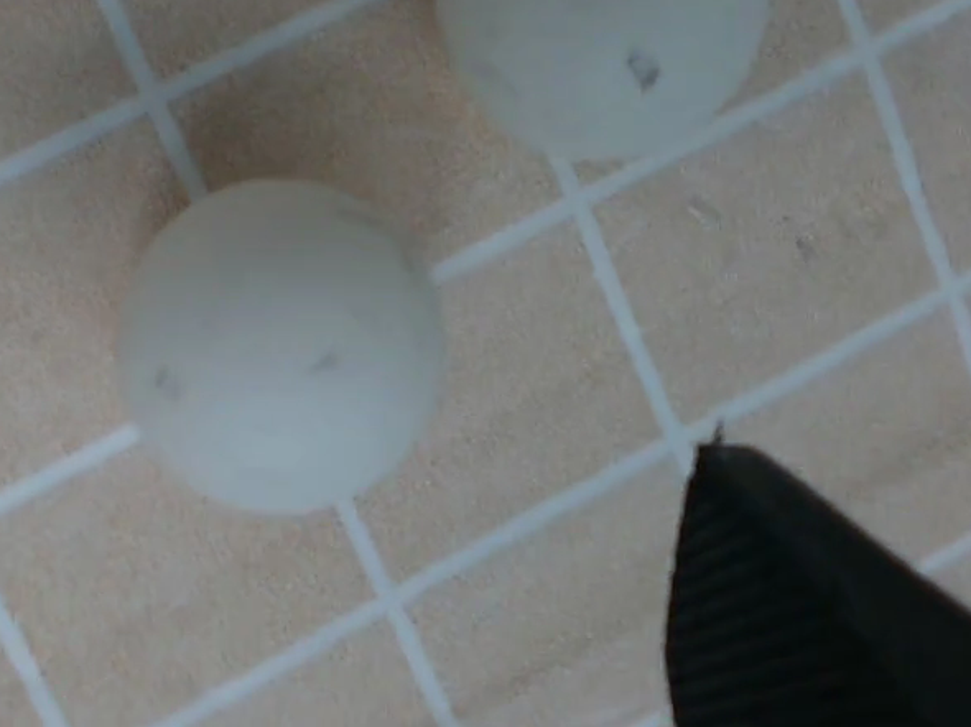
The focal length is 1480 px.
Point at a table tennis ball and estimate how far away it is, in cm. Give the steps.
Position in the image: (280, 342)
Edges: (162, 232), (395, 464)
Size in pixels = √((395 - 162)² + (464 - 232)²) = 329 px
Actual size ≈ 3.8 cm
Distance = focal length · actual size / size in pixels = 1480 · 3.8 / 329 = 17.1 cm
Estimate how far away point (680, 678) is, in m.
0.116
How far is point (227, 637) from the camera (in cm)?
20.6
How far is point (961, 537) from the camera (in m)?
0.231
